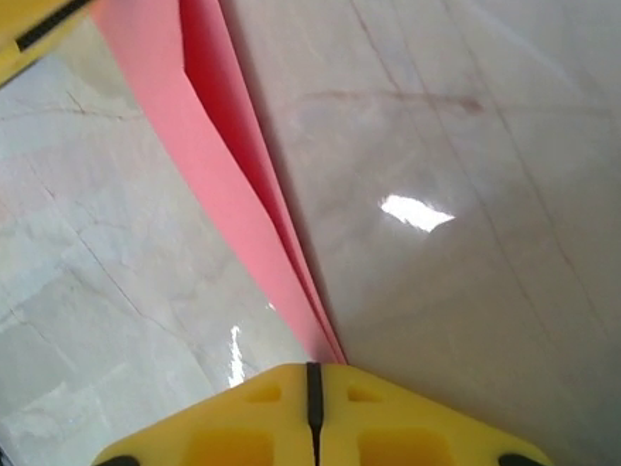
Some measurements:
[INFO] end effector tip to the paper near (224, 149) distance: 44 millimeters
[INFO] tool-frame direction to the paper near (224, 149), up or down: up
